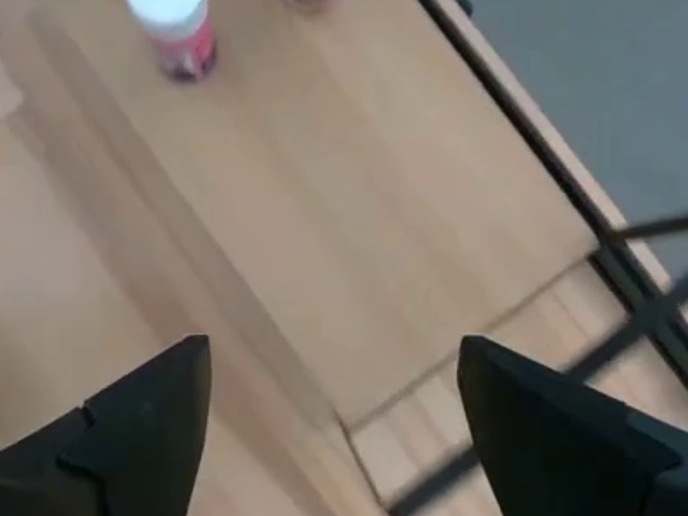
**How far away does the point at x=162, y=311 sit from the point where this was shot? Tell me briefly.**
378 millimetres, roughly.

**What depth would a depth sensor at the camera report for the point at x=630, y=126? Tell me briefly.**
Estimated at 1347 millimetres.

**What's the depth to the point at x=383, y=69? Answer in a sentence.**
The camera is 364 millimetres from the point at x=383, y=69.

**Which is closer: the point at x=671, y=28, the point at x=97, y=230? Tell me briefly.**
Closer: the point at x=97, y=230

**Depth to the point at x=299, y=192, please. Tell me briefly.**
Estimated at 350 millimetres.

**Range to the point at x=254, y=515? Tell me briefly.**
Estimated at 375 millimetres.

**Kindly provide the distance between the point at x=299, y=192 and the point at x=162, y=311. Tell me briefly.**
Looks like 128 millimetres.

